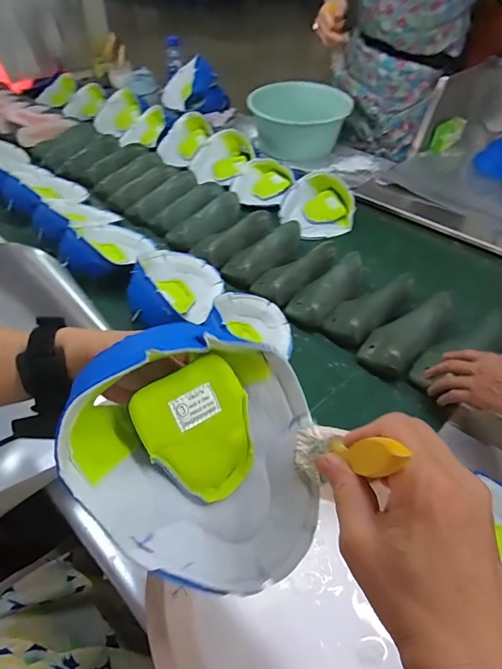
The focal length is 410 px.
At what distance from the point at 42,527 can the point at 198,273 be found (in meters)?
0.573

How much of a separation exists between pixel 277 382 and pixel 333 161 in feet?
4.134

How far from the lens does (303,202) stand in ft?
3.684

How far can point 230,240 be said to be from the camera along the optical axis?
96.8 centimetres

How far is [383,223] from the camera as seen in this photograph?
1141mm

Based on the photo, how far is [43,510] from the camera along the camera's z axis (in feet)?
1.688

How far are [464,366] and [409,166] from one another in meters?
0.909

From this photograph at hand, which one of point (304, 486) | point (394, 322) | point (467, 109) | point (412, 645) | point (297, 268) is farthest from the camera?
point (467, 109)

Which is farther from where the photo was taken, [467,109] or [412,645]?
[467,109]

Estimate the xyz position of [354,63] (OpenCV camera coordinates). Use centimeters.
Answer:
(33.0, -84.1, 142.6)

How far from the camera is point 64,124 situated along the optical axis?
155.5cm

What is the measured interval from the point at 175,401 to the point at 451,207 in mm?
1160

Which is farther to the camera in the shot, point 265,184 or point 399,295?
point 265,184

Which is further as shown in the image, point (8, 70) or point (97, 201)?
point (8, 70)

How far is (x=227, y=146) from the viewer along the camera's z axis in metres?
1.348

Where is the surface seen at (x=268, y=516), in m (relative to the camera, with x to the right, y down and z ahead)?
(0.014, 0.149, 0.312)

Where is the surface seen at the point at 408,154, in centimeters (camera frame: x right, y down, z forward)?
(49.9, -55.2, 138.2)

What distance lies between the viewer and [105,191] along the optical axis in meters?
1.233

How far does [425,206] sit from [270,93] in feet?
2.121

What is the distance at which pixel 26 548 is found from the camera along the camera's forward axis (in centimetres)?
49.4

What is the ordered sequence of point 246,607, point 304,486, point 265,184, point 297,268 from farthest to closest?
point 265,184 → point 297,268 → point 246,607 → point 304,486

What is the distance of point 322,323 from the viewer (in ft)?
2.686

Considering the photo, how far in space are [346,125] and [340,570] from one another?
1455mm
